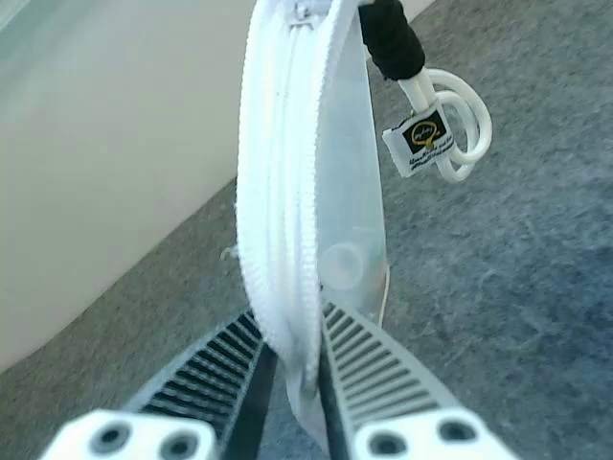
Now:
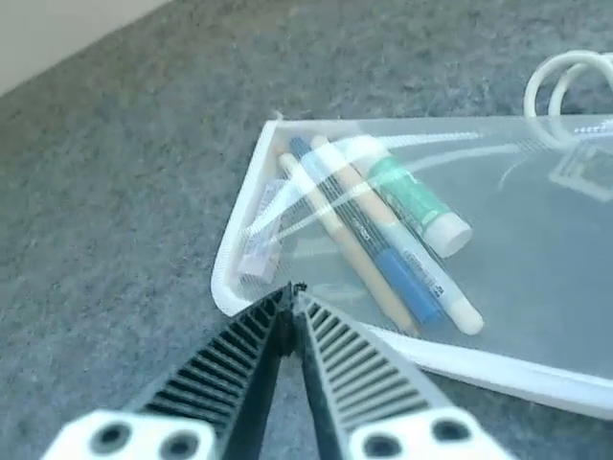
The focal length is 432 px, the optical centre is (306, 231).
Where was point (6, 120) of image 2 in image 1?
[104, 317]
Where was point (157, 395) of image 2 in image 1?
on the gripper
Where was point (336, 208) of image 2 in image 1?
hidden
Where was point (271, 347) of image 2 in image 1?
on the gripper
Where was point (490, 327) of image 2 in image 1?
out of view
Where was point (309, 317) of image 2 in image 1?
on the gripper
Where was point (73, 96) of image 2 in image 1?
[158, 286]
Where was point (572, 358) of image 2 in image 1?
out of view
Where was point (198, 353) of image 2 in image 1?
on the gripper
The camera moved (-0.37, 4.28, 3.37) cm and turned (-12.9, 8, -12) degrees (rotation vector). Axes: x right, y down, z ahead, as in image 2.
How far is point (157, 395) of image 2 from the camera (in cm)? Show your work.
Match in image 1: it moves with the camera, so can't triangulate
Depth ≈ 8.8 cm
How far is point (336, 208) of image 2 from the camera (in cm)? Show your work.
Match in image 1: hidden, so can't triangulate
Depth ≈ 26.1 cm
